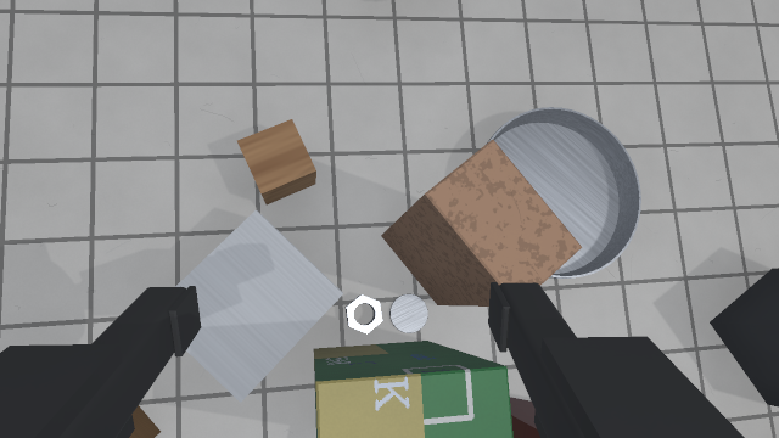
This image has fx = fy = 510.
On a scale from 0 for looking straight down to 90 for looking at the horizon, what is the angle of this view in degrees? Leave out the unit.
13
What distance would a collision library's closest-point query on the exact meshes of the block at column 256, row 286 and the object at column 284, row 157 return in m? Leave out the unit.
0.010
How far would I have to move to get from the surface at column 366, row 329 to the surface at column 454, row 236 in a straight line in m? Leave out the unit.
0.115
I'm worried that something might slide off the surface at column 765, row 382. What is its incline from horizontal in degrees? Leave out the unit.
90
